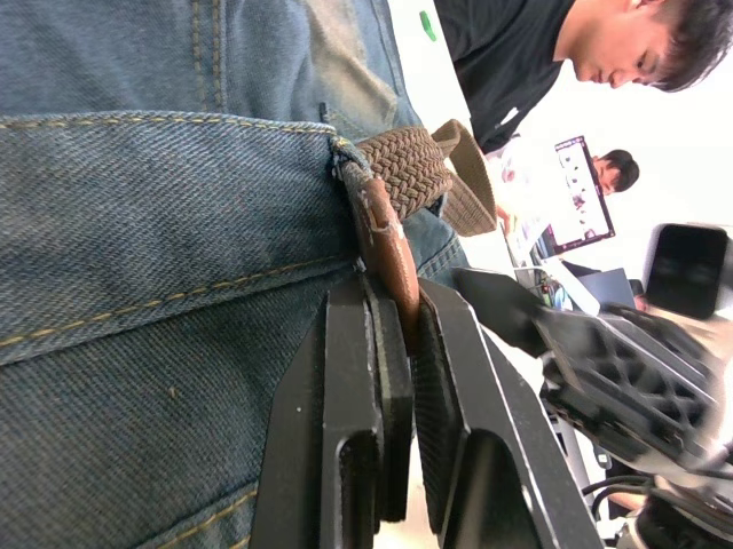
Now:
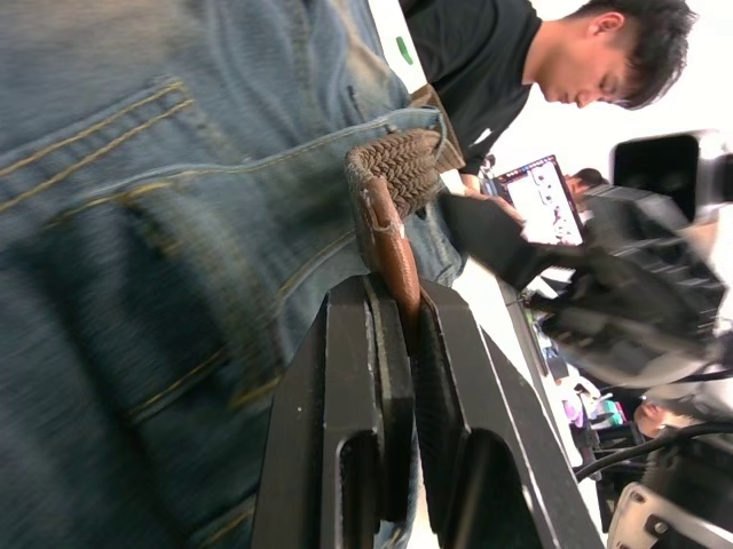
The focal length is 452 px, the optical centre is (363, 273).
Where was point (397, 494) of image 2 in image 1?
on the gripper
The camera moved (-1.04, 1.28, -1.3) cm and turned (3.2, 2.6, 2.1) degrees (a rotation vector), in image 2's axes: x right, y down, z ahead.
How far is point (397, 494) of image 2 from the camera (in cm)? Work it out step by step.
In image 1: it moves with the camera, so can't triangulate
Depth ≈ 6.6 cm
